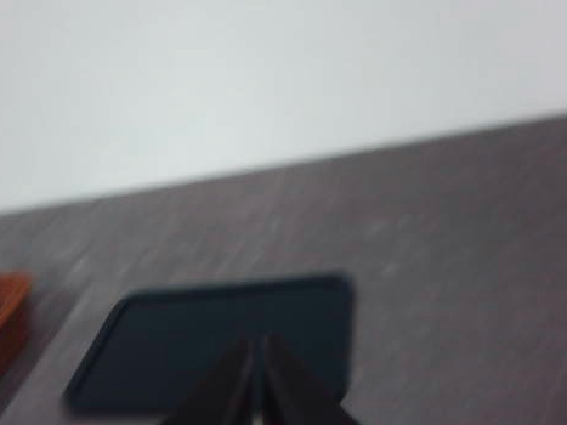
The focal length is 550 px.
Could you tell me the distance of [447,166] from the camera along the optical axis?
679 mm

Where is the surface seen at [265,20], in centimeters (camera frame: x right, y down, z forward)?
(-2.4, -25.0, 71.6)

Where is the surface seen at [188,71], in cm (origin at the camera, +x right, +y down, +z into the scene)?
(-13.3, -19.8, 76.5)

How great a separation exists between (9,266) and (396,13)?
628mm

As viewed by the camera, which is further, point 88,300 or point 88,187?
point 88,187

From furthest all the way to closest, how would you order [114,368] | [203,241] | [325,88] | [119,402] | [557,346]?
[325,88], [203,241], [114,368], [119,402], [557,346]

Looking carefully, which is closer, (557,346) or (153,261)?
(557,346)

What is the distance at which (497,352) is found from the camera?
0.43m

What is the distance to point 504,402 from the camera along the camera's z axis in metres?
0.39

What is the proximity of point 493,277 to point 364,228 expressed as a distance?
0.15 m

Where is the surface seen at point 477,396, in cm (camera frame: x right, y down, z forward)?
(13.9, 13.3, 40.2)

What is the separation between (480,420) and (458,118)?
456 millimetres

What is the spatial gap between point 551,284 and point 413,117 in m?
0.34

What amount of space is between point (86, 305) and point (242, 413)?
1.925ft

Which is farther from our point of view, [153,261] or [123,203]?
[123,203]

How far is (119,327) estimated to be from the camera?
576 millimetres

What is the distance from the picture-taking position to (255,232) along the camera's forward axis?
0.67 m

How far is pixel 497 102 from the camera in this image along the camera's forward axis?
0.72 metres

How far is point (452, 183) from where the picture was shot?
64.4 cm

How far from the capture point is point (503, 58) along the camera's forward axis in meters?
0.69

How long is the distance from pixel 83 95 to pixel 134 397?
501 mm

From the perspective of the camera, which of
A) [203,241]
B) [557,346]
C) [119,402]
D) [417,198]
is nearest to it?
[557,346]

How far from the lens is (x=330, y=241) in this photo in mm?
613
